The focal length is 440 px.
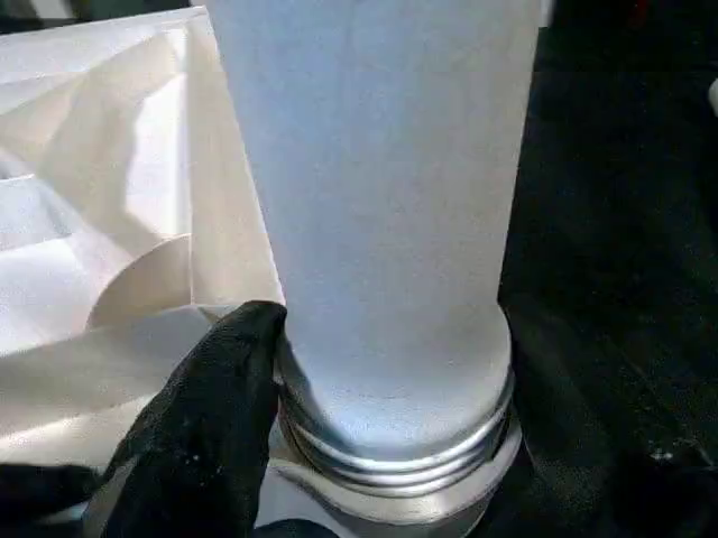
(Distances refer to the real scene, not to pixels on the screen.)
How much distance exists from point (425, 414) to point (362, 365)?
0.01m

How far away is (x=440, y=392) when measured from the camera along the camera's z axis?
7.4cm

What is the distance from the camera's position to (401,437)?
0.08m

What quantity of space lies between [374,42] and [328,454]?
0.07 m

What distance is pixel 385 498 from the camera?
0.08 m

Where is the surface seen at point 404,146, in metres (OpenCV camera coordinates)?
(0.005, -0.014, 0.049)

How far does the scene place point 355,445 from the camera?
0.08 m

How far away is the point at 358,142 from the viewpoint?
4.9cm

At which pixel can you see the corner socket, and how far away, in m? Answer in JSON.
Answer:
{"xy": [394, 493], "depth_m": 0.080}

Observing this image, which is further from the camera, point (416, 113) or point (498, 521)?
point (498, 521)

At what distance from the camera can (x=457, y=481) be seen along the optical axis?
8.1 cm

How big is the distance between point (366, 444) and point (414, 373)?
17 millimetres

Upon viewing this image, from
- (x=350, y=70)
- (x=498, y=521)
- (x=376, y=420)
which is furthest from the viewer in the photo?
(x=498, y=521)

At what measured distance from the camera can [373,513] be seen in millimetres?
81

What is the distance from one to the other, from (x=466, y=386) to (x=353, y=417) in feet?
0.07

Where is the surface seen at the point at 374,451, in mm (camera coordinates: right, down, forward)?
(3, 31, 78)

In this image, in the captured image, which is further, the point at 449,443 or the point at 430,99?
the point at 449,443

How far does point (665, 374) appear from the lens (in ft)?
0.54
